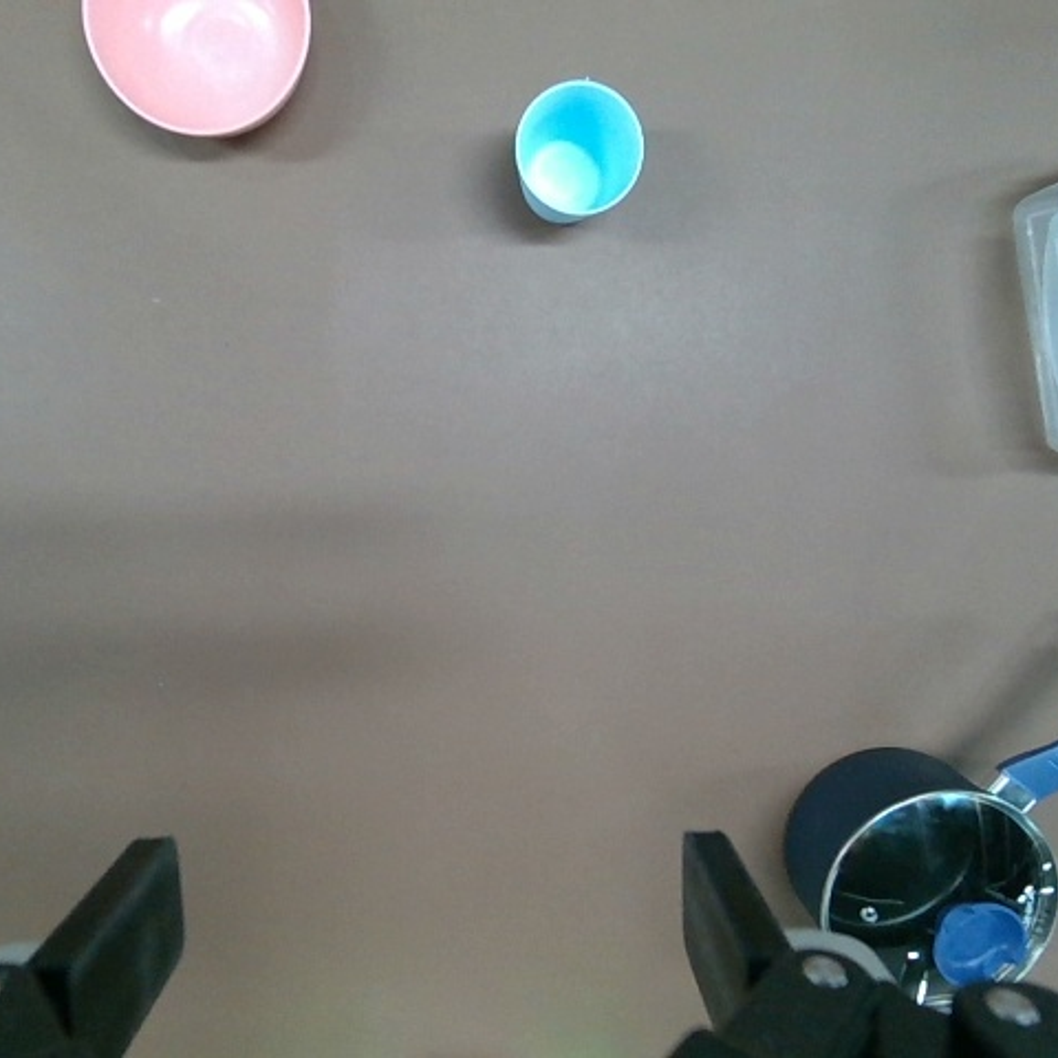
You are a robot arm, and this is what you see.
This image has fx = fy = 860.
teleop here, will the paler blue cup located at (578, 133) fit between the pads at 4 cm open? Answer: No
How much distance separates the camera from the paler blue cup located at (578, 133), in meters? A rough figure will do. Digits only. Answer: 0.56
